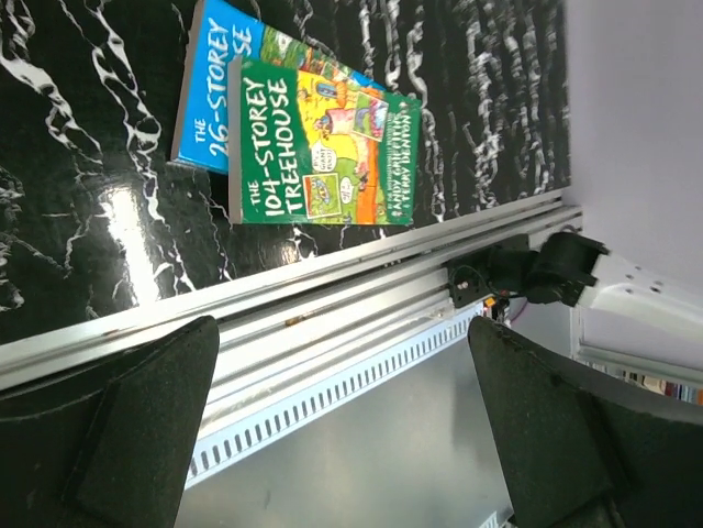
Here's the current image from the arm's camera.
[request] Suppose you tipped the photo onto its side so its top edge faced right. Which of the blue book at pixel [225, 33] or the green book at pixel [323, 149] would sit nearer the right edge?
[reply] the blue book
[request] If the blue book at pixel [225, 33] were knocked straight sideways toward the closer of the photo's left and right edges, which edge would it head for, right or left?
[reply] left
